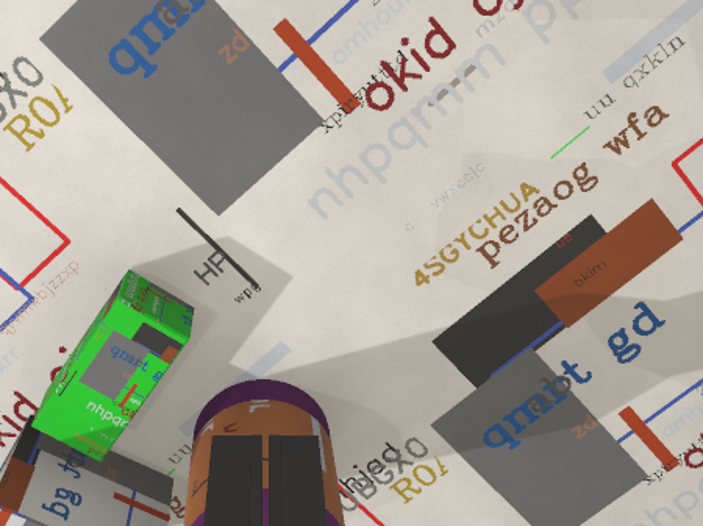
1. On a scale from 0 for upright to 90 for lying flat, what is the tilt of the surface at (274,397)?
1 degree.
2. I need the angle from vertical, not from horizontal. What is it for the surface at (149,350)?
90 degrees.
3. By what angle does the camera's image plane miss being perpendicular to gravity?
23 degrees.
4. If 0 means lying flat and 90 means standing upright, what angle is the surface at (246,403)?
89 degrees.
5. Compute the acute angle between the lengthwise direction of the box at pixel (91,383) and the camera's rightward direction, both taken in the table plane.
54 degrees.
